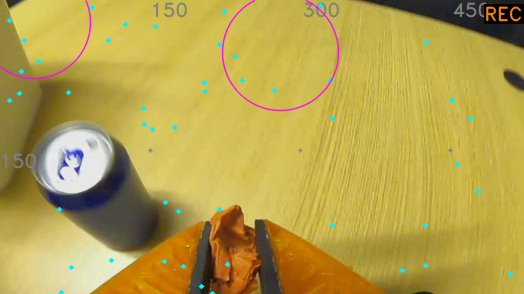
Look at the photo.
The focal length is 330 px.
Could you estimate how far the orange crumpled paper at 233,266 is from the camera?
~130 millimeters
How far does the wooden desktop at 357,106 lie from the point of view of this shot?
~358 millimeters
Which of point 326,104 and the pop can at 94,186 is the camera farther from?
point 326,104
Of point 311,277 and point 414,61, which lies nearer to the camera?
point 311,277
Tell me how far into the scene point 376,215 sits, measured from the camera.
~270 millimeters
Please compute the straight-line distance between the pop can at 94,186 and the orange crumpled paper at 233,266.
~85 millimeters
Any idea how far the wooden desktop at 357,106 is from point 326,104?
~36 millimeters
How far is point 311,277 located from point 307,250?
~21 millimeters
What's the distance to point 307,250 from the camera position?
~126 millimeters
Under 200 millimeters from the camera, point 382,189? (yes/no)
no
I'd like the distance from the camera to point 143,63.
~380 millimeters
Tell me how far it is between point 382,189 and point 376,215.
~31 millimeters
